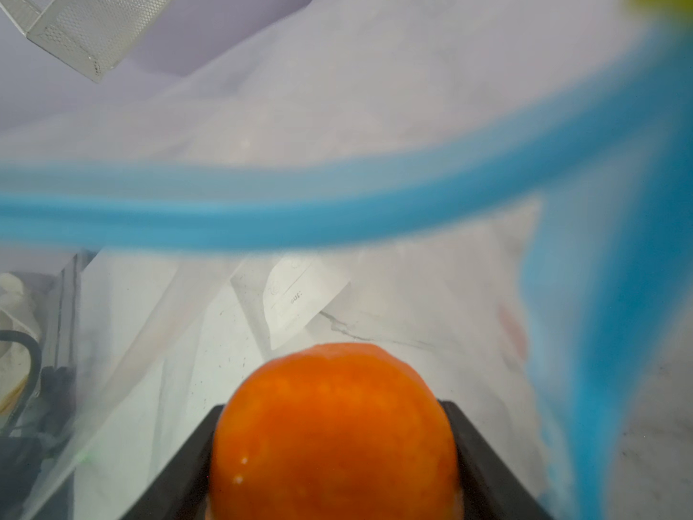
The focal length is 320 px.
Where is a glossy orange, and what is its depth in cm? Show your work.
Pixel: (334, 451)
Opposite edges: (214, 437), (452, 437)
Size in pixels = 452 − 214 = 238 px
Actual size ≈ 5.1 cm
Distance from the camera = focal length × actual size / size in pixels = 320 × 5.1 / 238 = 6.9 cm
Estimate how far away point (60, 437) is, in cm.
30.3
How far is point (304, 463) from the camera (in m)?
0.062
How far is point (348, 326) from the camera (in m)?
0.207
